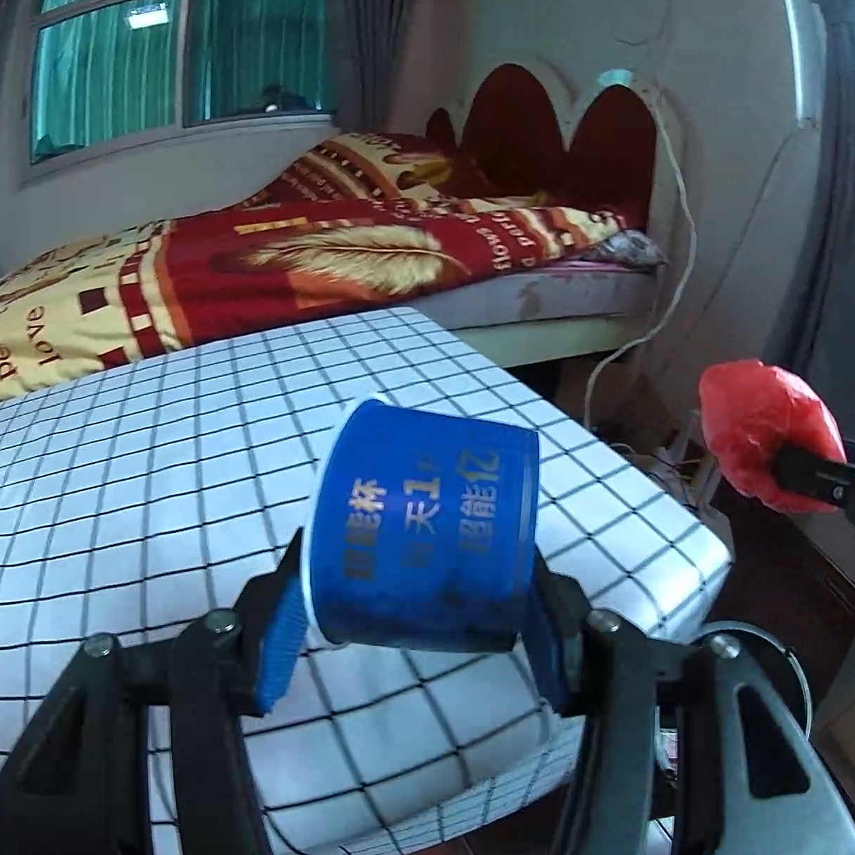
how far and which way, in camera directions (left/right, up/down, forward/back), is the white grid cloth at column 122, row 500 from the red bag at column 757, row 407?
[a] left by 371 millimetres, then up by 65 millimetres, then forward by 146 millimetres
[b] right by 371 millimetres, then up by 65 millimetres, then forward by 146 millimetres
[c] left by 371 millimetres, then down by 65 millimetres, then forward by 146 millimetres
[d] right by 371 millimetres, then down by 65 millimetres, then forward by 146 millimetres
c
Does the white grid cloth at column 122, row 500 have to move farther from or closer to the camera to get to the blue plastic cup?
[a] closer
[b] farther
a
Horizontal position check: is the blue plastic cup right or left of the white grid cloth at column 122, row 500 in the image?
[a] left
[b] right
b
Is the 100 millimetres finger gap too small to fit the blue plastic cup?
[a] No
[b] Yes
a
